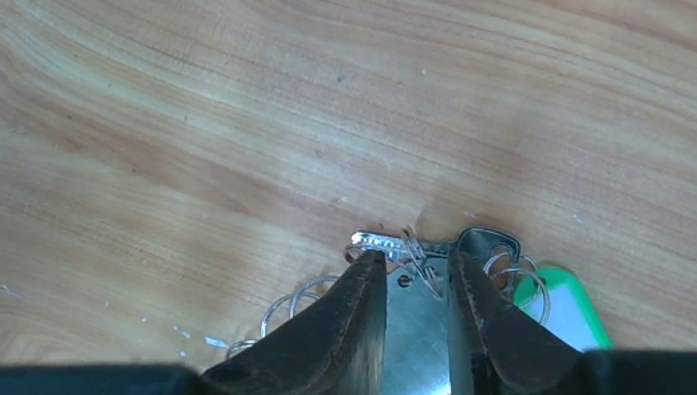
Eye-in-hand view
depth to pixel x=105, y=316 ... 0.213 m
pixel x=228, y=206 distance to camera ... 0.194 m
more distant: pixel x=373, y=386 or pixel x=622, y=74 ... pixel x=622, y=74
